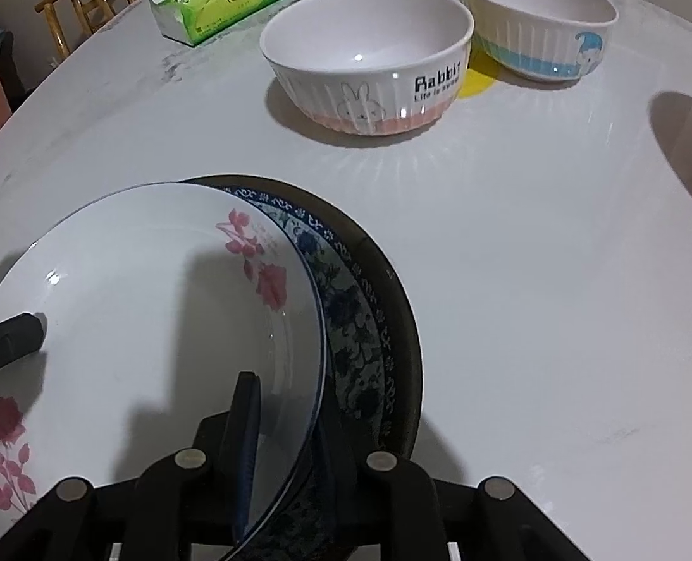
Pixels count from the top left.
Q1. What is the true 3D distance from the white plate at (161, 325) to the dark patterned plate at (351, 300)? Reply in plain English.
A1. As the crow flies, the white plate at (161, 325) to the dark patterned plate at (351, 300) is 3.2 inches.

Q2. What is the true 3D distance from the point at (98, 79) to the counter at (509, 287)? Reply in plain English.
A2. As the crow flies, the point at (98, 79) to the counter at (509, 287) is 18.8 inches.

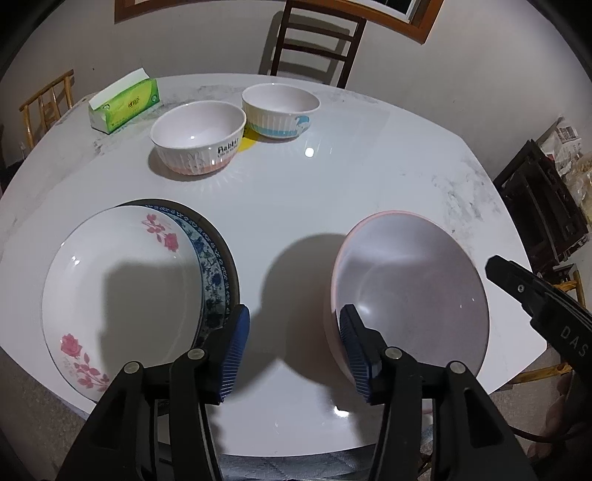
Q3. What is the true 3D distance from the blue-patterned plate at (211, 266) to the white rose plate at (122, 289)? Reply in plain English.
A3. As the crow flies, the blue-patterned plate at (211, 266) to the white rose plate at (122, 289) is 3.7 inches.

Q4. What is the true 3D distance from the white marble table at (332, 192) to the rabbit bowl at (198, 137)? Reply in plain English.
A4. As the crow flies, the white marble table at (332, 192) to the rabbit bowl at (198, 137) is 7.8 inches.

